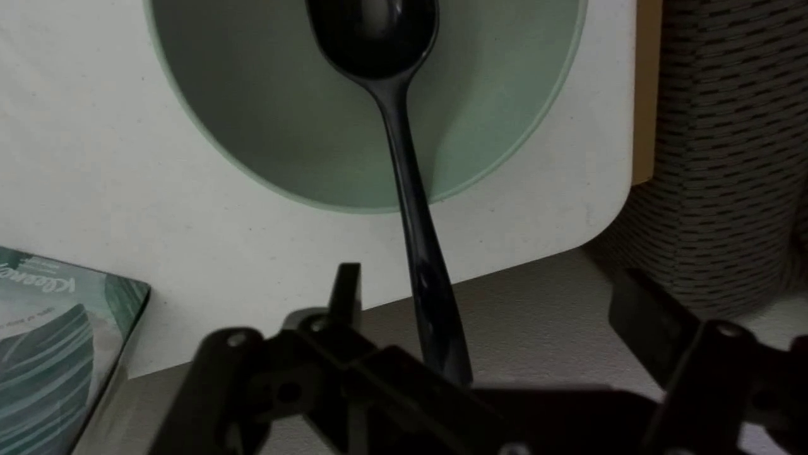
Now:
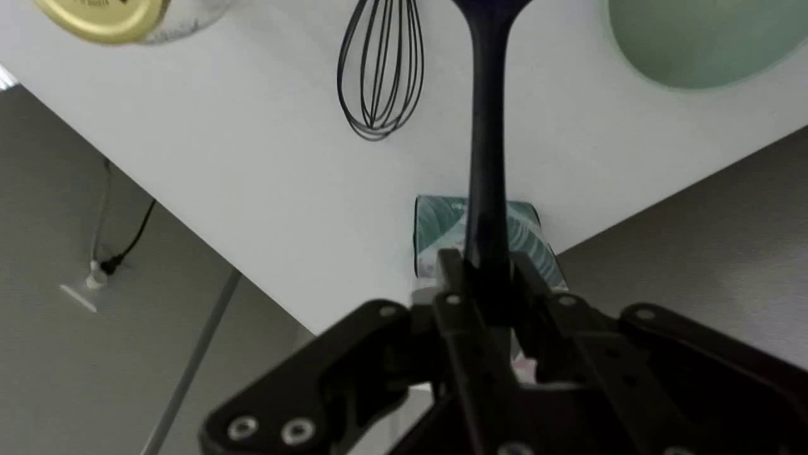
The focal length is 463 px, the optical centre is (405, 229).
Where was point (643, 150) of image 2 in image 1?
[317, 244]
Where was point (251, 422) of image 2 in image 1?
on the gripper
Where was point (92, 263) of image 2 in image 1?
out of view
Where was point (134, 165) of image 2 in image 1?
out of view
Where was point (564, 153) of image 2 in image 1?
[197, 220]
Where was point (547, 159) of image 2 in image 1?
[169, 222]
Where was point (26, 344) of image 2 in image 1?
out of view
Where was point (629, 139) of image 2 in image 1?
[296, 225]
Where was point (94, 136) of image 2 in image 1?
out of view
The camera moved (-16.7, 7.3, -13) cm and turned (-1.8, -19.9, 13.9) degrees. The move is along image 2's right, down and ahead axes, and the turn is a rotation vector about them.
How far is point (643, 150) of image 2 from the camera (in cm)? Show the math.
Same point in image 1: (317, 244)
Lens distortion: small
With the camera's turn undone = (317, 244) rotated by (1.8, 19.9, -13.9) degrees = (482, 230)
Shift in x = 482 - 643 = -161 px
Pixels from centre = 482 - 405 = 77 px
Depth = (focal length · move right - pixels from centre · move ahead) / shift = (463 · (-16.7) - 77 · (-13)) / (-161) = (-7732.1 - (-1001)) / (-161) = -6731.1 / (-161) = 41.8 cm
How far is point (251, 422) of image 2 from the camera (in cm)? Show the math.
Same point in image 1: it moves with the camera, so can't triangulate
Depth ≈ 8.2 cm
